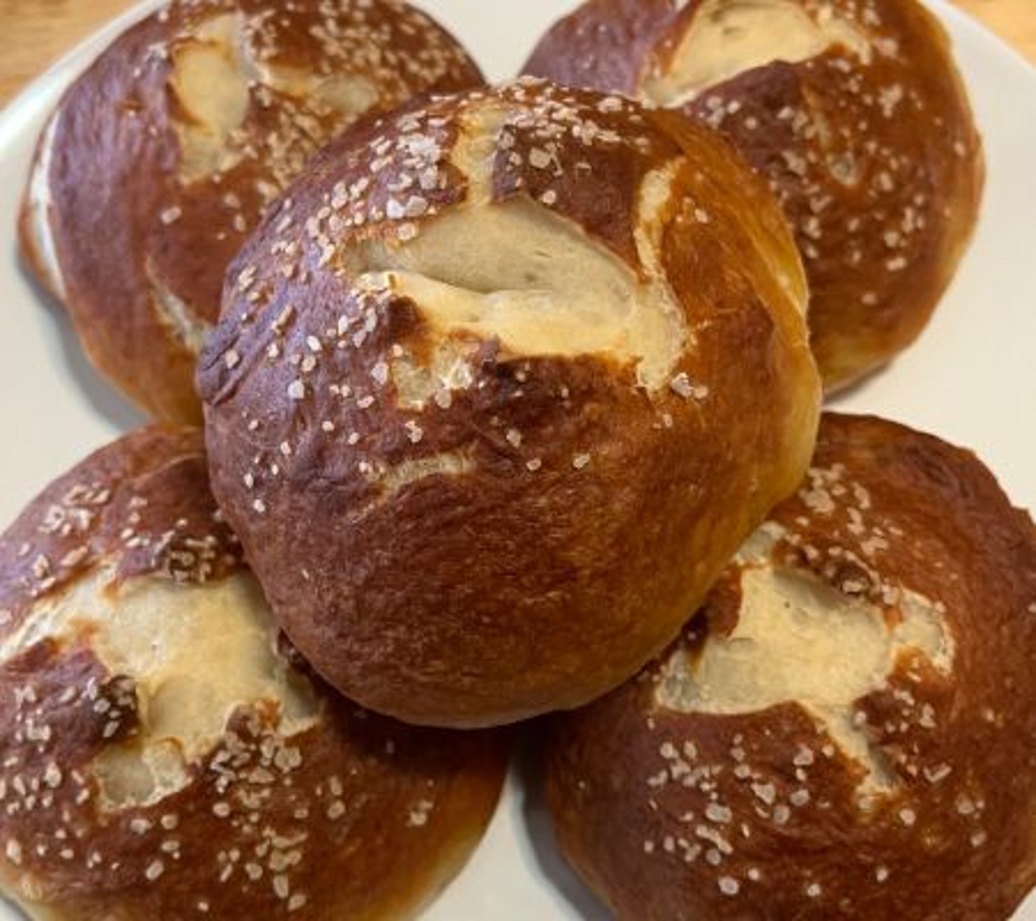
Q: Find the true width of the golden brown pretzel bun near [507, 397]. I need it in centimeters. Digits only.
A: 9.8
Q: Tell me the distance from the viewpoint to the golden brown pretzel bun near [507, 397]. I need it in centimeters. Digits only.
A: 28.5
